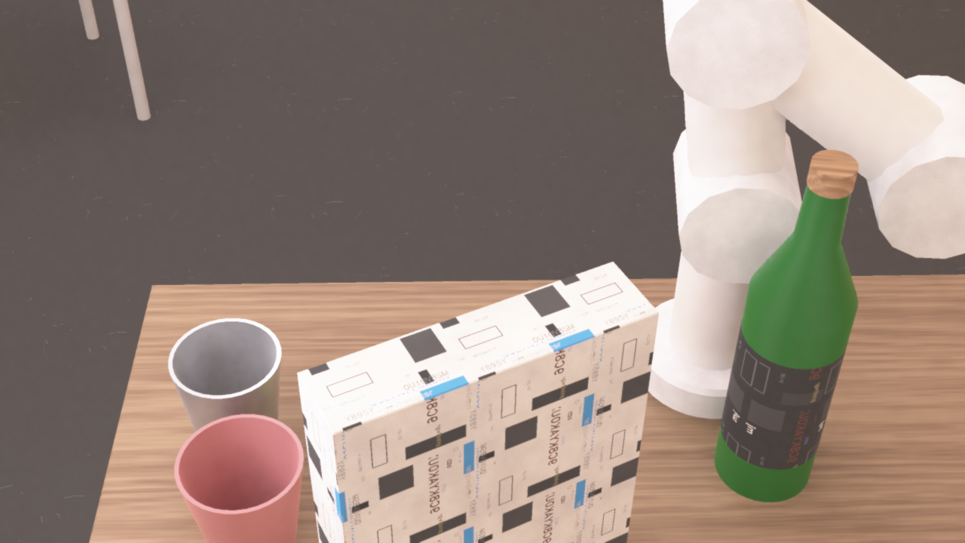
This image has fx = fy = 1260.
Query: Check which of the cup seen at (x=227, y=370) and the bottle seen at (x=791, y=345) is farther from the camera.
Result: cup
Query: distance from camera to point (x=23, y=228) in cm? A rough figure will do. Just the number.
Result: 248
Query: Camera distance of point (x=889, y=28) in cm? A rough figure will do. Just the number.
Result: 307
Query: What's the distance to point (x=163, y=539) from the camera position in cm? A rough figure will do. Just the number.
Result: 95
Query: the depth at point (x=512, y=507) in cm? A rough figure will do. Just the number.
Result: 80
Query: Give me the range from the camera to point (x=472, y=199). Give it in cm. A rough figure will do. Just the number.
Result: 256
Query: Is point (x=743, y=319) out past 45 cm from the camera?
Result: Yes.
